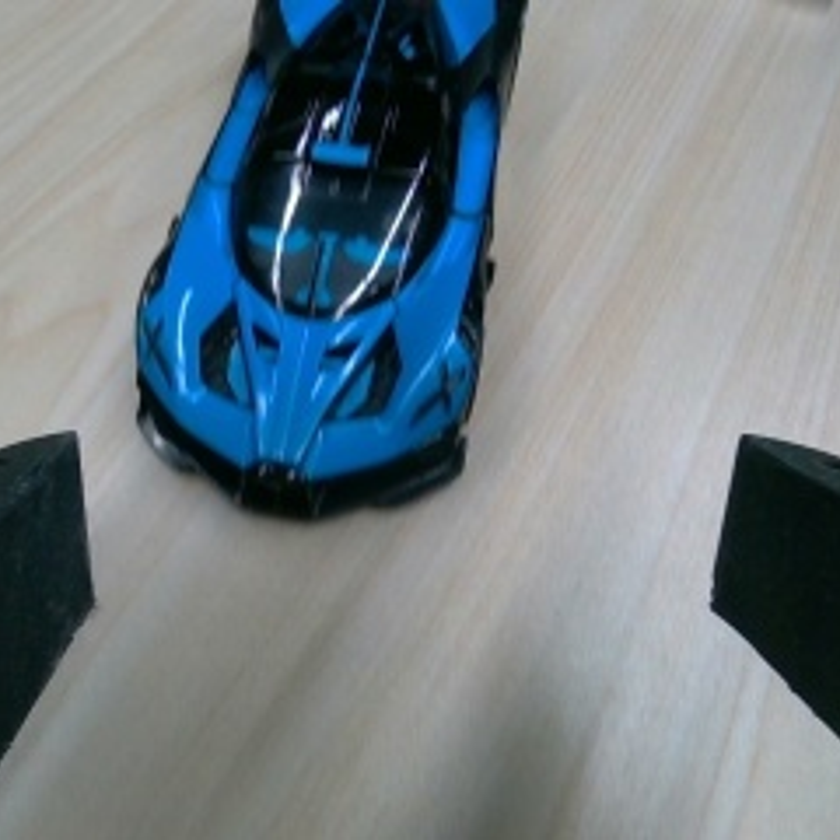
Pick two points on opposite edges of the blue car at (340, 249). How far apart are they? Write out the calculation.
Physical size ≈ 6.5 cm
Edge pixels: (172, 229), (492, 268)
Size in the image = √((492 - 172)² + (268 - 229)²) = 322 px
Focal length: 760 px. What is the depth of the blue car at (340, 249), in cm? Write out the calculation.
Depth = focal length · physical size / size in the image = 760 · 6.5 / 322 = 15.3 cm
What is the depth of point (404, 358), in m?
0.142
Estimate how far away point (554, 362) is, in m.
0.165
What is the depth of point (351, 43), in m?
0.169
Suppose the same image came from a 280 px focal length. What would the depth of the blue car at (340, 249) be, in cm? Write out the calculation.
Depth = focal length · physical size / size in the image = 280 · 6.5 / 322 = 5.7 cm
